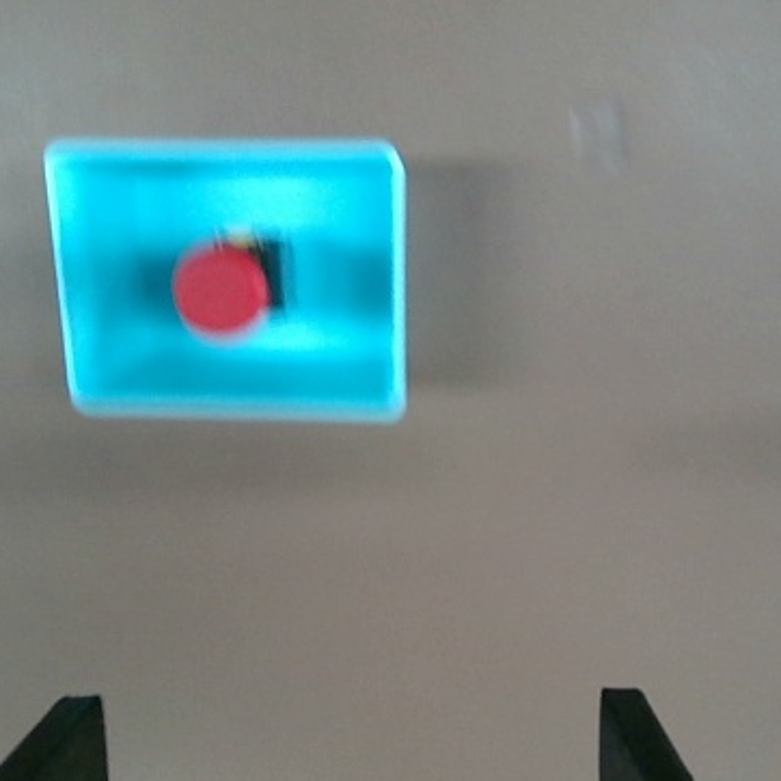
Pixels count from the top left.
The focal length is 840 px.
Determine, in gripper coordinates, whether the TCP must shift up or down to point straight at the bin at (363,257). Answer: Up.
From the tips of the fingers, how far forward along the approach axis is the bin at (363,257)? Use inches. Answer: 9.9 inches.
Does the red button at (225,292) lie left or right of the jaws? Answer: Left.
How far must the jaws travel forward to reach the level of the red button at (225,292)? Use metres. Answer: 0.179 metres.
